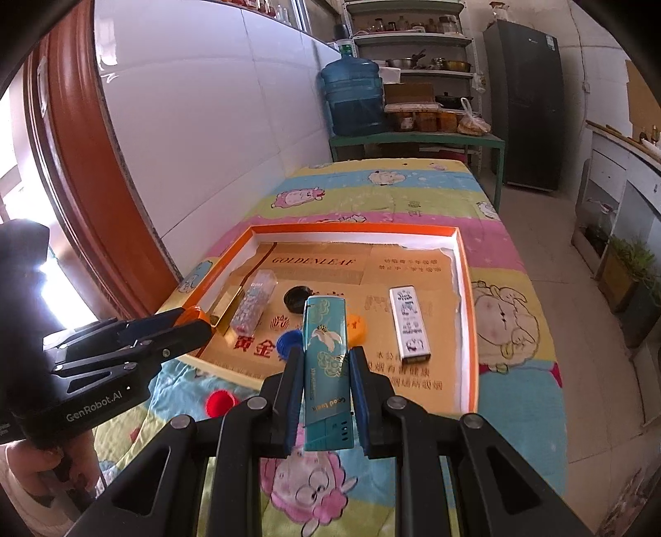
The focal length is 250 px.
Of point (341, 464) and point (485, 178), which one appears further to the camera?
point (485, 178)

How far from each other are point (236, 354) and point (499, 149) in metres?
1.22

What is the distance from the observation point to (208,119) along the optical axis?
374 mm

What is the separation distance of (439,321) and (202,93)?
55.2cm

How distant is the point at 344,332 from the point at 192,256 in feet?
1.23

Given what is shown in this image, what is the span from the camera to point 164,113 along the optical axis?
10.89 inches

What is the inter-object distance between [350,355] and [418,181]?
0.50 m

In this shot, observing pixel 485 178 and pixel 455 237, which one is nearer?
pixel 455 237

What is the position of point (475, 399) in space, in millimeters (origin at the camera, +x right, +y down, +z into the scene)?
(96, 73, 134)

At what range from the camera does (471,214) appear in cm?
36.2

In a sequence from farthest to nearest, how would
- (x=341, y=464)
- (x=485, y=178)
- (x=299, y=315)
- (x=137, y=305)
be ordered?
(x=485, y=178) → (x=137, y=305) → (x=299, y=315) → (x=341, y=464)

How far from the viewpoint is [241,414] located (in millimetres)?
72

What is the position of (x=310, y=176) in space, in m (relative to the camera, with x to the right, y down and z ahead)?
(-0.046, -0.301, 0.633)

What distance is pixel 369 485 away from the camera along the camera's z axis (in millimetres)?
134

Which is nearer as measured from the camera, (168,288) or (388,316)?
(388,316)

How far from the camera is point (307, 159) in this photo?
82.2cm

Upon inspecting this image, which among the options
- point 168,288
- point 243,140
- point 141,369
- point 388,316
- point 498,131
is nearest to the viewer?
point 141,369

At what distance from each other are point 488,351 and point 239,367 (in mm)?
233

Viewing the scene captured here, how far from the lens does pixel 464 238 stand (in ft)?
1.04

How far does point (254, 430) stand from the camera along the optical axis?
0.226 ft

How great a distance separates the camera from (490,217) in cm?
35.0

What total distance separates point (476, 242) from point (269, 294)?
28.4cm

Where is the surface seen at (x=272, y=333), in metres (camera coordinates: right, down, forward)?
(-0.056, 0.046, 0.251)
